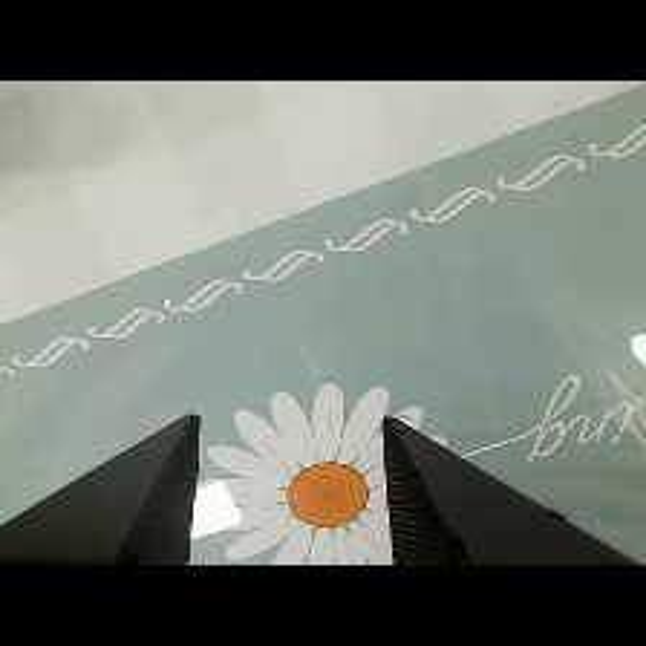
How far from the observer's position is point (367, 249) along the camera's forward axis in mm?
272

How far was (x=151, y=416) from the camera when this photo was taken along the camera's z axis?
0.992ft

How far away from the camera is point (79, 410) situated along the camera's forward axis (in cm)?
30.1

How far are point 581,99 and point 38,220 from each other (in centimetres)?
20.6

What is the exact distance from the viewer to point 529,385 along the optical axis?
29.8 cm

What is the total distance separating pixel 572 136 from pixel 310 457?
17.0 cm

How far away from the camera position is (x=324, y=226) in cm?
26.8

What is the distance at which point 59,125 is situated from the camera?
0.819 ft

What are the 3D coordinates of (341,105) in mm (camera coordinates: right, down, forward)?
(15, -82, 249)

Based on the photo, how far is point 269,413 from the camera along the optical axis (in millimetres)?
302

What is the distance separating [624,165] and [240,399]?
177 millimetres

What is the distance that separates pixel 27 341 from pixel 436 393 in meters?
0.174

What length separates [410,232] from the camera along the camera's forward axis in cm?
26.9

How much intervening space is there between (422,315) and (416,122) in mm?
77

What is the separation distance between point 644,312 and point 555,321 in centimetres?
3.6

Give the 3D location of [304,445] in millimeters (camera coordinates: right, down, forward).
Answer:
(1, 50, 309)

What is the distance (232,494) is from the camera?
0.319 m

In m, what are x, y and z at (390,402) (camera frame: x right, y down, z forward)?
(0.039, 0.030, 0.300)
